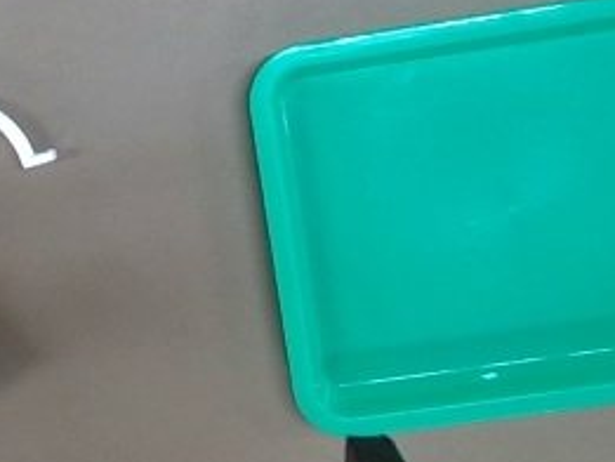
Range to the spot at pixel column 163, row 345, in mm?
644 mm
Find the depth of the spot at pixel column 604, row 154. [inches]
25.5 in
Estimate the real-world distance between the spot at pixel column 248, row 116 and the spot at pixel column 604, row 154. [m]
0.237 m
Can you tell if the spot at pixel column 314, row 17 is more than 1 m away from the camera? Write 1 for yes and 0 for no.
0
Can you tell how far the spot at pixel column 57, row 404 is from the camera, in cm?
64.5 cm
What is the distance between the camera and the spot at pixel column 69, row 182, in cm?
61.1 cm
